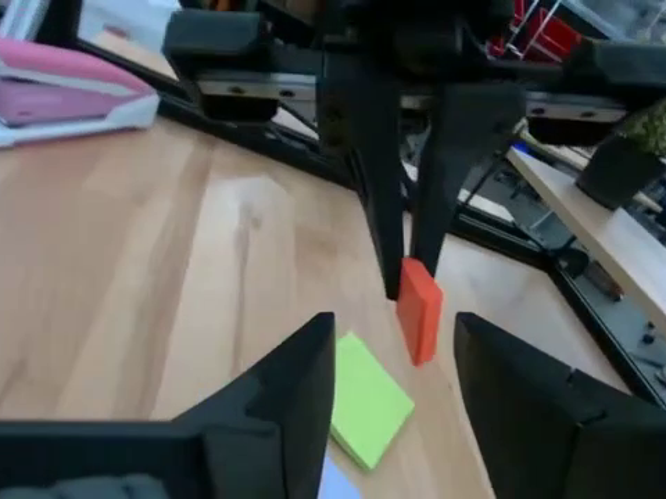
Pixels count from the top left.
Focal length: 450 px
The distance between the lens and pixel 580,194 is 21 inches.
The distance between the lens and pixel 475,276 is 23 inches.
The distance between the lens and pixel 258,286 is 15 inches.
The distance between the lens and pixel 0,252 is 11 inches.
The distance between the lens and pixel 292,311 is 14 inches.
